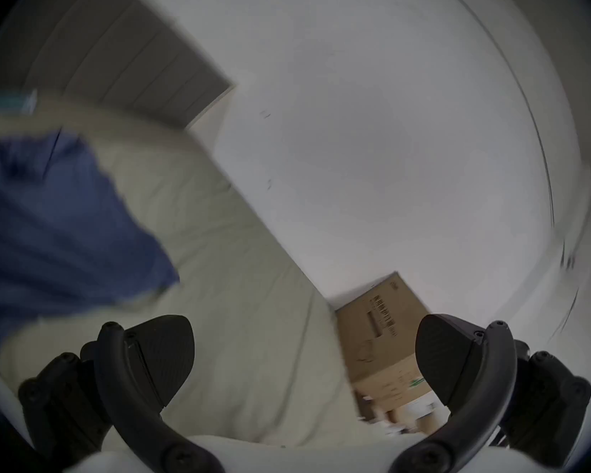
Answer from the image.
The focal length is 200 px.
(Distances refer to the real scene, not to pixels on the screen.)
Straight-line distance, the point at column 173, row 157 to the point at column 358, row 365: 117.5cm.
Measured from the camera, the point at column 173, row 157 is 58.7cm away.
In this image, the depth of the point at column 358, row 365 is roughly 83.0cm.
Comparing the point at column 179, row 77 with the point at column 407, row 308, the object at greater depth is the point at column 407, row 308.
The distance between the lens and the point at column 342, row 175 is 106.3cm.
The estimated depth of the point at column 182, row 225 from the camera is 47.5cm.
